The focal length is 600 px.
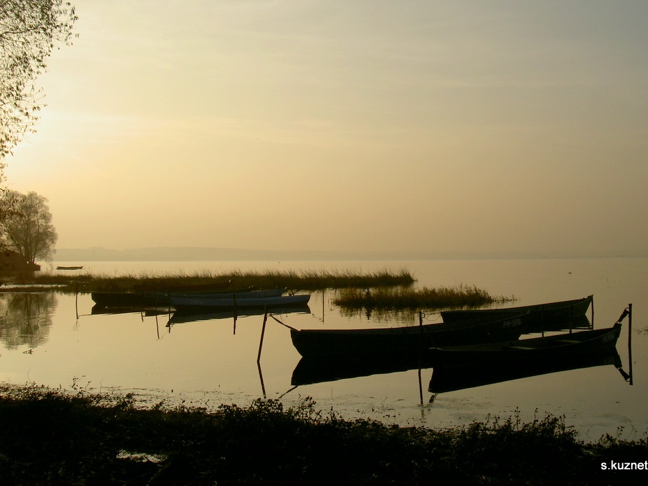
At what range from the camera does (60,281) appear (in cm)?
6753

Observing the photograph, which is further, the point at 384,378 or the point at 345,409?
the point at 384,378

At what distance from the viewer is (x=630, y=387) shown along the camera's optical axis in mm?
16904

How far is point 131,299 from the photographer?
4357 cm

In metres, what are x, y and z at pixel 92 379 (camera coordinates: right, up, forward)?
(-6.73, -3.96, 17.49)

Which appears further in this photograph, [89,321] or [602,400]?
[89,321]

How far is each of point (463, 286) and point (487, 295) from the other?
59.2 feet

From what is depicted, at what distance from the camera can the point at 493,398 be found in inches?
596

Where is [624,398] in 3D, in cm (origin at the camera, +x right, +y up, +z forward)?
(776, -403, 1544)

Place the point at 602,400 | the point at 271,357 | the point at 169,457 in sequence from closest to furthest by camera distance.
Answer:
the point at 169,457 → the point at 602,400 → the point at 271,357

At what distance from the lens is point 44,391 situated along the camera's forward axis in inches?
560

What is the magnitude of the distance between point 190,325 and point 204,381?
16874mm

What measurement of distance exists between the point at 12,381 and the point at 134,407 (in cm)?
616

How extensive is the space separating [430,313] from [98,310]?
22.6m

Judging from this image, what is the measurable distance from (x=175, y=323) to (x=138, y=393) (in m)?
20.0

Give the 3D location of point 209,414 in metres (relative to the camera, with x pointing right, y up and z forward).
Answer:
(-2.23, -3.35, 11.74)

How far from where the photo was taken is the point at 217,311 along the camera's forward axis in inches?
1622

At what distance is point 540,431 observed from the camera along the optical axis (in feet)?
33.1

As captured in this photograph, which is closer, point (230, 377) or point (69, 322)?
point (230, 377)

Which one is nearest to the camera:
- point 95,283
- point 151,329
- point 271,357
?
point 271,357

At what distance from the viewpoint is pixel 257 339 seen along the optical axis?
2690 centimetres

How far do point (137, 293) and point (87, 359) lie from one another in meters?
24.5

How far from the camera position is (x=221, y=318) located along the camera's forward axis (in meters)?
37.5
